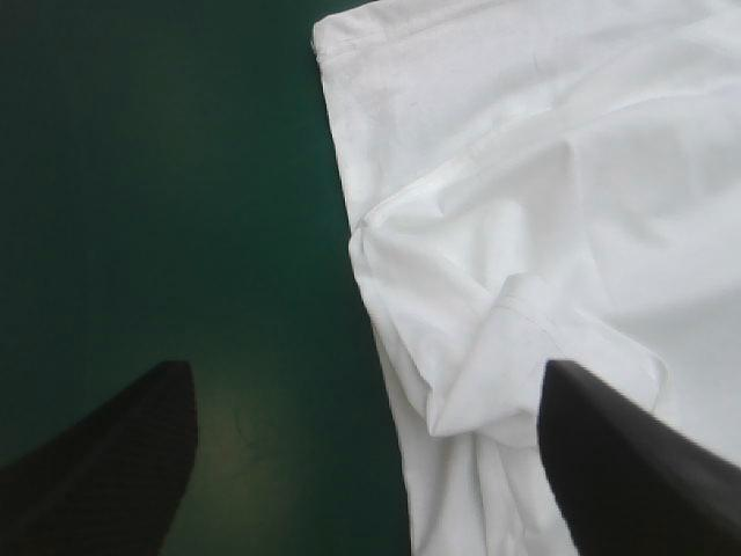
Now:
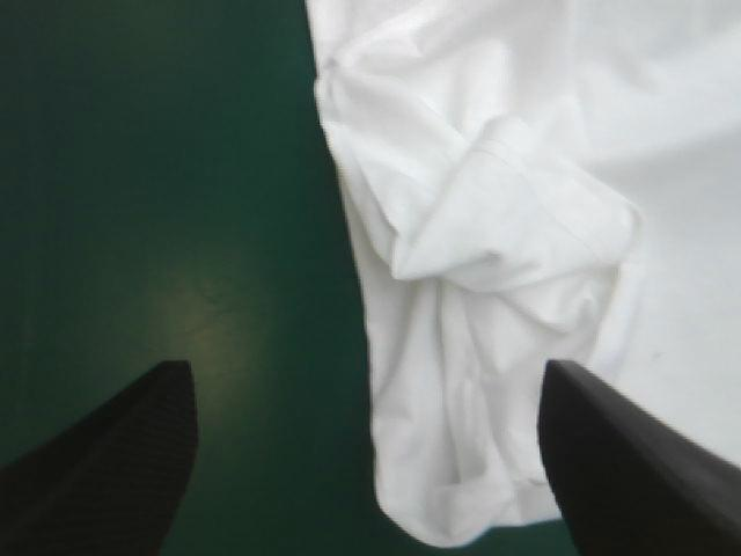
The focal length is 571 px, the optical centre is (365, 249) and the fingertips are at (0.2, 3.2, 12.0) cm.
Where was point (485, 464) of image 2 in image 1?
out of view
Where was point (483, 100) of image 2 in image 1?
[503, 257]
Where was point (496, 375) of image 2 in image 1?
[538, 532]
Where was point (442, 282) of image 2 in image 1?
[477, 437]
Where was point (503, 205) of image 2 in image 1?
[530, 361]
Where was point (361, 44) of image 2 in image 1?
[389, 205]
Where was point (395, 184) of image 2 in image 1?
[426, 339]
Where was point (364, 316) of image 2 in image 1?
[402, 471]
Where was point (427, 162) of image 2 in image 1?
[456, 317]
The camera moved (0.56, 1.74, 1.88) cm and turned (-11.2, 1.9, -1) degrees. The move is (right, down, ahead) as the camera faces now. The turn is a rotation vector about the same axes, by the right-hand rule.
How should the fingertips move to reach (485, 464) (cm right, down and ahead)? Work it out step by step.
Same point in image 1: out of view, so can't triangulate
Estimated depth ≈ 25.9 cm
Right of the camera = (x − centre x) × depth / focal length = (485 − 365) × 25.9 / 571 = 5.4 cm
Down from the camera = (y − centre y) × depth / focal length = (464 − 249) × 25.9 / 571 = 9.8 cm
From the fingertips = (right, down, depth) − fingertips = (5.4, 9.8, 25.9) − (0.2, 3.2, 12.0) = (5.2, 6.6, 13.9) cm
Between the fingers? no
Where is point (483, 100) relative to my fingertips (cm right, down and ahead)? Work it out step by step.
Same point in image 1: (503, 257)
Lens distortion: small
Corrected for the turn = (503, 257) rotated by (11.2, -1.9, 1) degrees = (486, 147)
Parallax in y = 147 − 100 = 47 px
Pixels from centre = 147 − 249 = -102 px
Depth = (focal length × move down − pixels from centre × move ahead) / parallax = (571 × 1.74 − (-102) × 1.88) / 47 = (993.54 − (-191.76)) / 47 = 1185.3 / 47 = 25.2 cm
Right of the camera = (x − centre x) × depth / focal length = (483 − 365) × 25.2 / 571 = 5.2 cm
Down from the camera = (y − centre y) × depth / focal length = (100 − 249) × 25.2 / 571 = -6.6 cm
From the fingertips = (right, down, depth) − fingertips = (5.2, -6.6, 25.2) − (0.2, 3.2, 12.0) = (5.0, -9.8, 13.2) cm
Between the fingers? no
